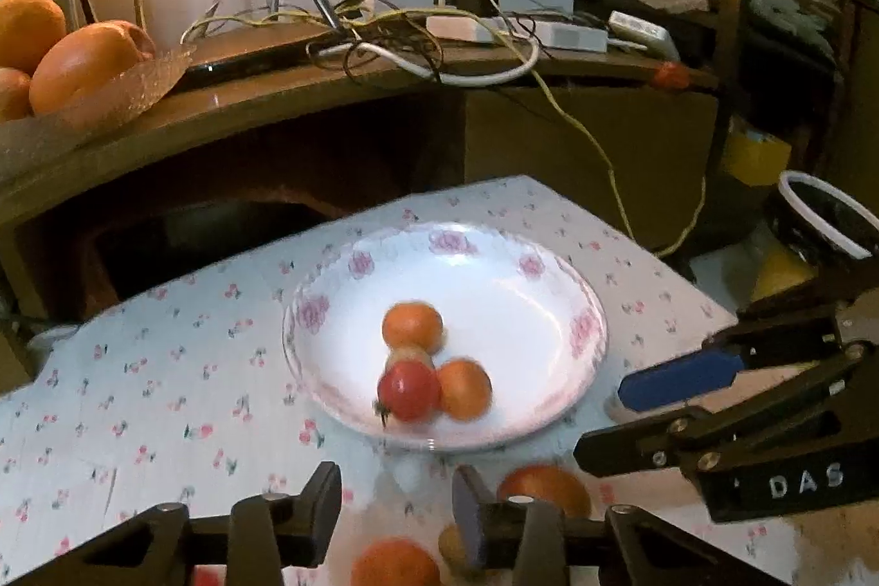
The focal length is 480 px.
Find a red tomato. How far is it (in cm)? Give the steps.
Location: (409, 388)
Opposite edges: (377, 391), (439, 391)
Span in pixels = 439 - 377 = 62 px
Real span ~ 3.0 cm
Distance from the camera = focal length * real span / span in pixels = 480 * 3.0 / 62 = 23.2 cm
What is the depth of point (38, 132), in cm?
20.9
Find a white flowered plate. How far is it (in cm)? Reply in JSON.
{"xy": [516, 310], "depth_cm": 30.0}
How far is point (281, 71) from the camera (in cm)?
35.7
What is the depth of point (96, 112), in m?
0.23
